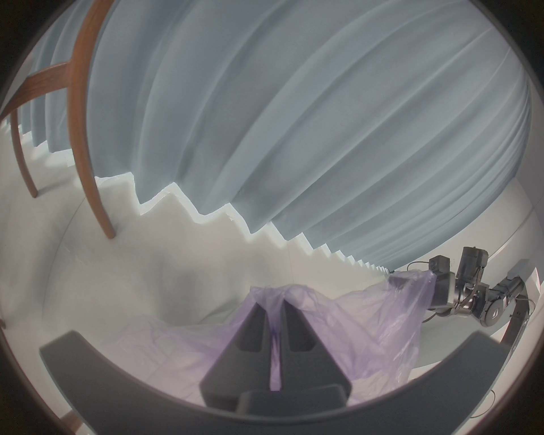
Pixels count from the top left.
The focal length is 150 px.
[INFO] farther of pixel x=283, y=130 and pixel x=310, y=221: Pixel x=310, y=221.
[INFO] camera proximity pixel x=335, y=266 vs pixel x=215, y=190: Pixel x=215, y=190.
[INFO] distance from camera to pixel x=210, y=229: 47.5 centimeters.
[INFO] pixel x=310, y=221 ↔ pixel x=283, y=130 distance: 33.7 centimeters.
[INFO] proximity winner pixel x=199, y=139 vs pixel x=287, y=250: Pixel x=199, y=139.
